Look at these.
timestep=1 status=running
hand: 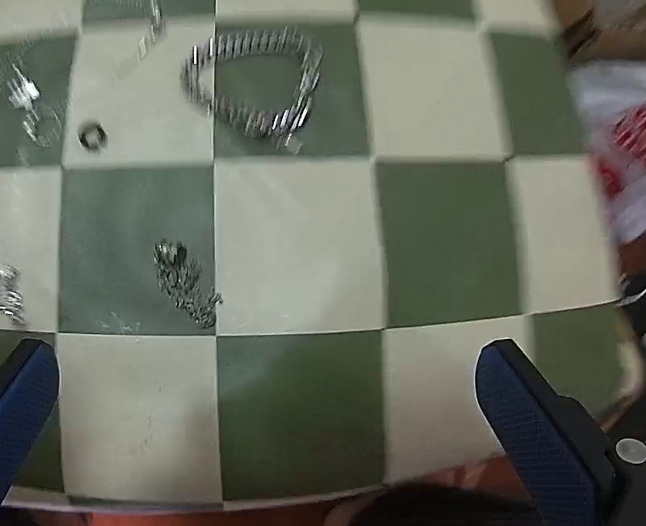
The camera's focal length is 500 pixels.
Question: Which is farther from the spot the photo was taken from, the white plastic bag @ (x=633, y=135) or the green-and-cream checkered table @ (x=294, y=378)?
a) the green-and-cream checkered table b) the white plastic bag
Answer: b

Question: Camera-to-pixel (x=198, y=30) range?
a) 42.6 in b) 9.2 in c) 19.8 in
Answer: b

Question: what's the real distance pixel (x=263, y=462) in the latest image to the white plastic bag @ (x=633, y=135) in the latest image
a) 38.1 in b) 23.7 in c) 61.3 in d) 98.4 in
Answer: b

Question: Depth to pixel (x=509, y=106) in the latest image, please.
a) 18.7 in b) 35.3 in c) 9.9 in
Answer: c

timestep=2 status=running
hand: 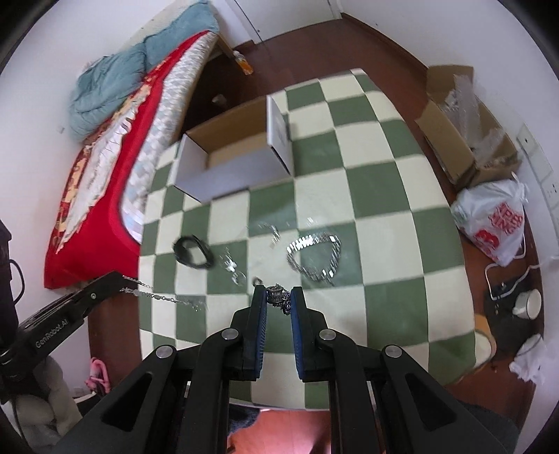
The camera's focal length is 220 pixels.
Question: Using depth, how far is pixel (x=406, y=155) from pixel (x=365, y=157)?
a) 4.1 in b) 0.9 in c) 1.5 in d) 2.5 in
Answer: d

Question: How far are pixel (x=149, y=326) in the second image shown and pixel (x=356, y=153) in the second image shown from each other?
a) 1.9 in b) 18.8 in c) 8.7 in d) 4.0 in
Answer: b

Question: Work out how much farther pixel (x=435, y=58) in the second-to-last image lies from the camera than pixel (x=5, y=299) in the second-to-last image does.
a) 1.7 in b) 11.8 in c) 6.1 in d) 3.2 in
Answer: a

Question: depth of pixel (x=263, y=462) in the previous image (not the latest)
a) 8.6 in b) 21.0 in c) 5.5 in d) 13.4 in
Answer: a

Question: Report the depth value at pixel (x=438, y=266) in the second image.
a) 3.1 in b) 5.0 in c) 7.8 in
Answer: c

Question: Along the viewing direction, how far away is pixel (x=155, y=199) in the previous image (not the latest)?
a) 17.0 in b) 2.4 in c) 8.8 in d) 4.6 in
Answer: c

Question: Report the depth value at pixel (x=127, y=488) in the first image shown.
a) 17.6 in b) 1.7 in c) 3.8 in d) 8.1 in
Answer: d

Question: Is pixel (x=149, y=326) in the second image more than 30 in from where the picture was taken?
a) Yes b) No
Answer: b

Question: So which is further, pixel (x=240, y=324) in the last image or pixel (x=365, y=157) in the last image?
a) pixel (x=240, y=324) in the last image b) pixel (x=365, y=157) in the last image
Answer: b

